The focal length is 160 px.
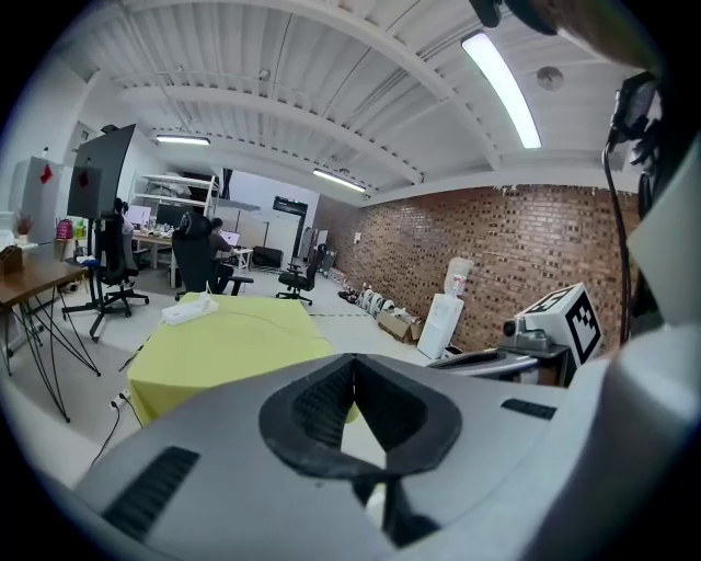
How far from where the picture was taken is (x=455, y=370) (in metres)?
0.107

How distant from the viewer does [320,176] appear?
151.18 inches

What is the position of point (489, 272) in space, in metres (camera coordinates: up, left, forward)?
(0.021, -1.715, 1.711)

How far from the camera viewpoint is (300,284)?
2.526m

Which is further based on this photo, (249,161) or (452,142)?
(249,161)

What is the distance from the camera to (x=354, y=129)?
6.735 ft

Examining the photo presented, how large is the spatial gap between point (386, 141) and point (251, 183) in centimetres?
550.0

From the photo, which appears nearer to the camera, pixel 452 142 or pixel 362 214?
pixel 452 142

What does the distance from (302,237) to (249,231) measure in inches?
94.53

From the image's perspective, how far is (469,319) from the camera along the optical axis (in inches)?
72.59

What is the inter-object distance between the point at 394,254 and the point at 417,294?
993 mm

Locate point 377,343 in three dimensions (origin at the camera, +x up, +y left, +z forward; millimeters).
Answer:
(-929, -347, 2090)

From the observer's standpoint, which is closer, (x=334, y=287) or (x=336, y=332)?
(x=336, y=332)

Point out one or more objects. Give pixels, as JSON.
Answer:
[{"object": "strip", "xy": [187, 311]}]

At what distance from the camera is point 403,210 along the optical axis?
3.209m

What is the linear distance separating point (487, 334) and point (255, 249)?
5.028 meters

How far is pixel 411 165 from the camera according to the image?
8.885 ft

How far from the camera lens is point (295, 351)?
0.505m
